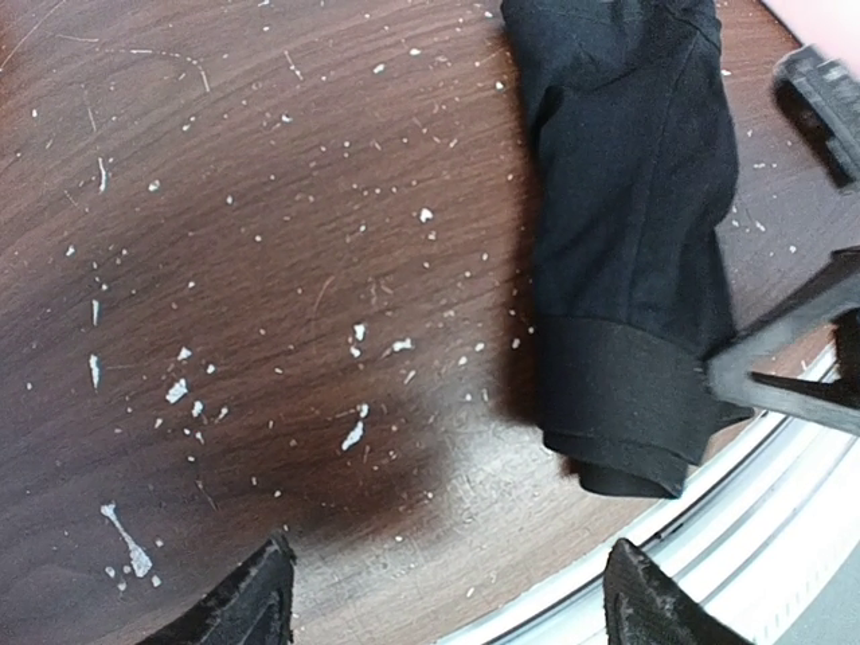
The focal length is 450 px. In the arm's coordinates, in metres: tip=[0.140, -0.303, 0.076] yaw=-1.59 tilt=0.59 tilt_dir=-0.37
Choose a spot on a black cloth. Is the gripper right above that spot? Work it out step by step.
Black cloth: pixel (632, 133)
Where the gripper would land: (407, 497)
Gap right in the image ≈ 0.083 m
Gap up in the image ≈ 0.140 m
Image right, in the arm's axes = (cos(yaw), sin(yaw)) = (cos(-1.59), sin(-1.59)) = (-0.019, -1.000)
Image up, in the arm's axes = (-sin(yaw), cos(yaw)) = (1.000, -0.019)
Move = gap right * image right + gap up * image up = 0.083 * (-0.019, -1.000) + 0.140 * (1.000, -0.019) = (0.138, -0.086) m
Goal = tip + move = (0.140, -0.303) + (0.138, -0.086) = (0.278, -0.389) m
Distance to move = sqrt(0.138^2 + (-0.086)^2) = 0.163 m
Lined up (within 0.02 m)? 0.163 >= 0.02, so no
